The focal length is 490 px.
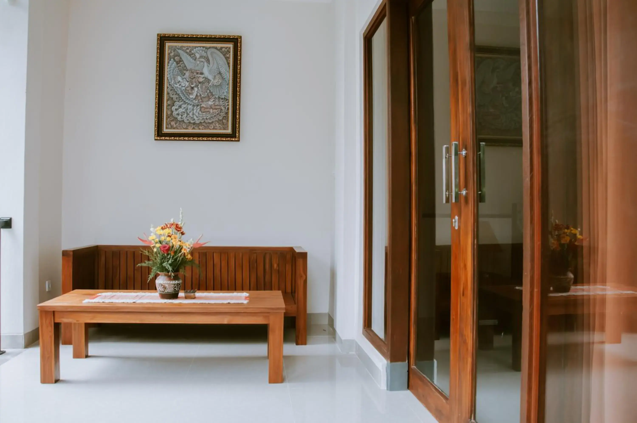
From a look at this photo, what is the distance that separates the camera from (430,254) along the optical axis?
111 inches

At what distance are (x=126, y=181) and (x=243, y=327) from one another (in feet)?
6.07

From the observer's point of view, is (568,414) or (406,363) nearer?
(568,414)

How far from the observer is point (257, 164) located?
4945 millimetres

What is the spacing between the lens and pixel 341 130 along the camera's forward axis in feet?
13.8

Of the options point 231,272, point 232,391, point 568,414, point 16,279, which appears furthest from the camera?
point 231,272

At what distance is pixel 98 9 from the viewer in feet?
15.8

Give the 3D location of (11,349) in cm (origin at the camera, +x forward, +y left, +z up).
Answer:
(383, 242, -109)

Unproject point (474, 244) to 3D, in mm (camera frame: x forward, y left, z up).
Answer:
(2139, -684, -143)

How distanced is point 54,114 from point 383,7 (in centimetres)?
318

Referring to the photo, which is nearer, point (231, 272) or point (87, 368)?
point (87, 368)

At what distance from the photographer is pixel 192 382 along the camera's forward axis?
3.18 metres

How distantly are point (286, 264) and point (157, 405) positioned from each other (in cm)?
207

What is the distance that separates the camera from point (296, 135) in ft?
16.4

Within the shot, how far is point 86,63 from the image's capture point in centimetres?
480

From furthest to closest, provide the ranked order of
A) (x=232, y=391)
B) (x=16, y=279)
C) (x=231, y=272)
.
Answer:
(x=231, y=272), (x=16, y=279), (x=232, y=391)

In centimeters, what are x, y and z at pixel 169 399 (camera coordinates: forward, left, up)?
(286, 88, -110)

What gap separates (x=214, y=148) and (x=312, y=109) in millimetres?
1070

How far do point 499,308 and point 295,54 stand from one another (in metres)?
3.80

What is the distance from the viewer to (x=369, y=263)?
3732 millimetres

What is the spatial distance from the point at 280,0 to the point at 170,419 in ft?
13.5

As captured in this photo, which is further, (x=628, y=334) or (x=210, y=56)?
(x=210, y=56)

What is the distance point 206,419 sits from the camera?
259 cm
